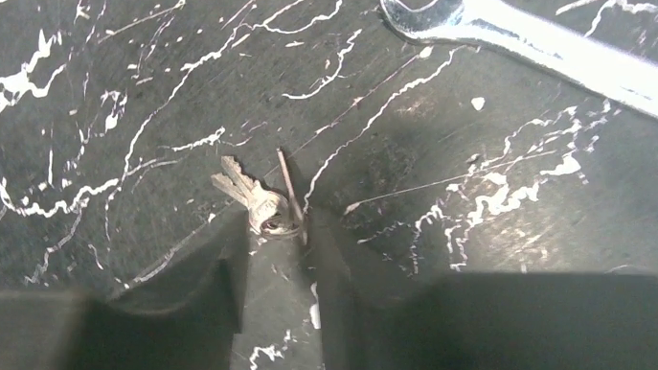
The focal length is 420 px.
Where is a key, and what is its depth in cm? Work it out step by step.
Pixel: (264, 202)
Edges: (217, 174), (295, 234)
Size in pixels = √((295 - 217)² + (234 - 174)²) = 98 px
Actual size ≈ 4.3 cm
Depth = focal length · actual size / size in pixels = 420 · 4.3 / 98 = 18.4 cm
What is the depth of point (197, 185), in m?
0.187
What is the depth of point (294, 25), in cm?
17.1
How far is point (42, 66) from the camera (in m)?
0.211
